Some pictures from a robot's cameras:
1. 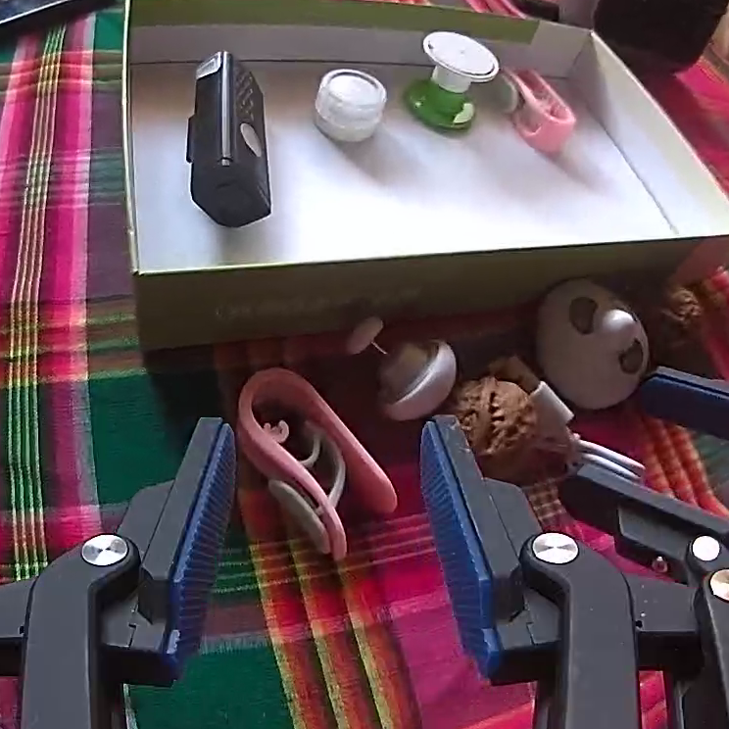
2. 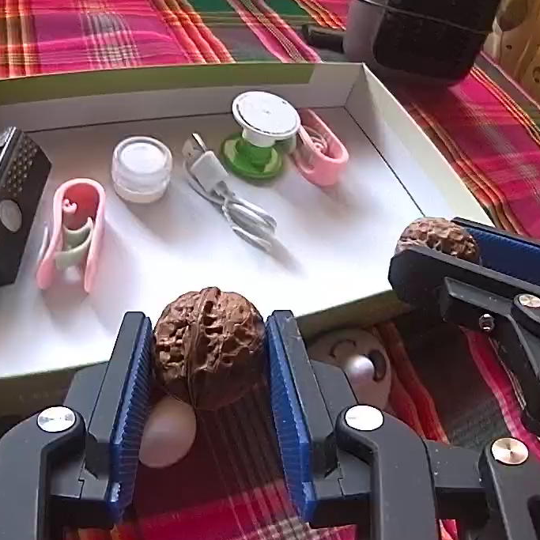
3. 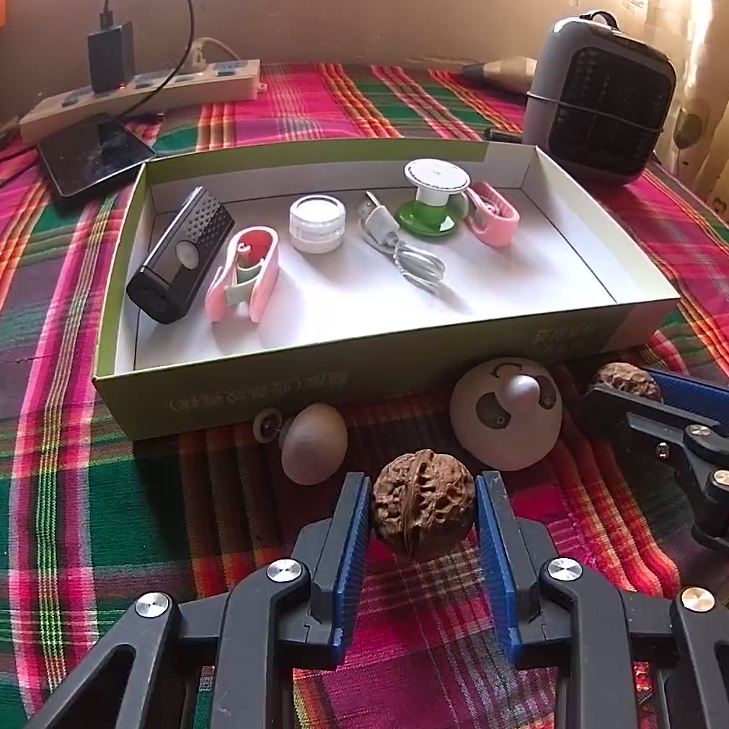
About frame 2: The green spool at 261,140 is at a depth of 23.6 cm.
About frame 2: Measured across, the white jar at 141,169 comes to 2.8 cm.
